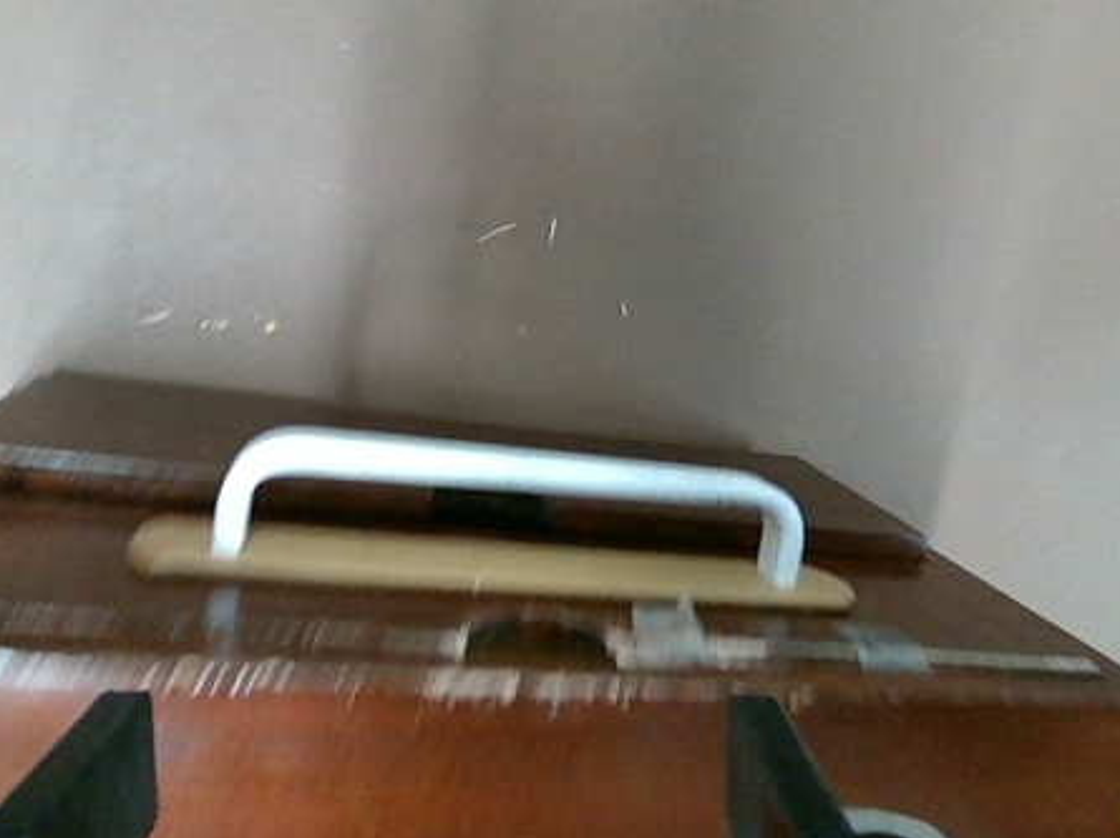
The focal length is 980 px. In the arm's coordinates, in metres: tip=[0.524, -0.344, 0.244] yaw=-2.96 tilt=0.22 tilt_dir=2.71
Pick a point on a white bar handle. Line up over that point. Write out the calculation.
White bar handle: at (509, 481)
Where the gripper would land: (388, 474)
Gap right in the image ~ 0.031 m
Gap up in the image ~ 0.006 m
Image right, in the arm's axes = (cos(yaw), sin(yaw)) = (cos(-2.96), sin(-2.96)) = (-0.984, -0.181)
Image up, in the arm's axes = (-sin(yaw), cos(yaw)) = (0.181, -0.984)
Move = gap right * image right + gap up * image up = 0.031 * (-0.984, -0.181) + 0.006 * (0.181, -0.984) = (-0.029, -0.012) m
Goal = tip + move = (0.524, -0.344) + (-0.029, -0.012) = (0.495, -0.356) m
Length of the move = sqrt((-0.029)**2 + (-0.012)**2) = 0.031 m
Lined up already (within 0.02 m)? 0.031 >= 0.02, so no
